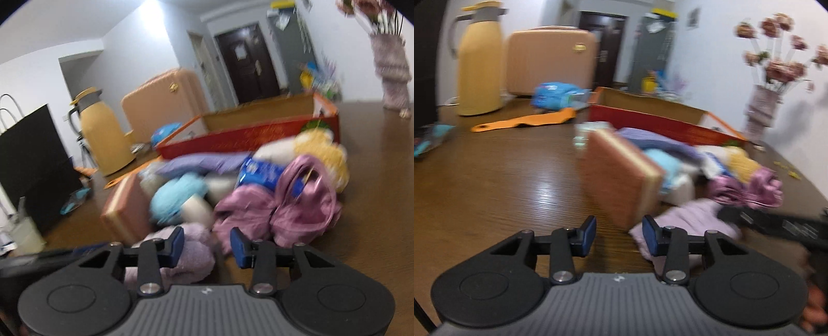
The camera sees the yellow thermos jug seen at [480, 59] at a depth of 12.5 in.
The camera sees pixel [658, 329] at a depth of 1.4 in.
The camera sees the red open box seen at [662, 121] at a depth of 12.7 in.
The camera sees the peach suitcase seen at [551, 56] at a depth of 19.4 in.
The camera sees the blue packet seen at [556, 94] at a depth of 18.0 in.
The camera sees pixel [709, 93] at a depth of 57.8 in.
The depth of the orange strip seen at [525, 121] is 14.6 in.
The distance between the lens and pixel [502, 205] is 7.1 in.
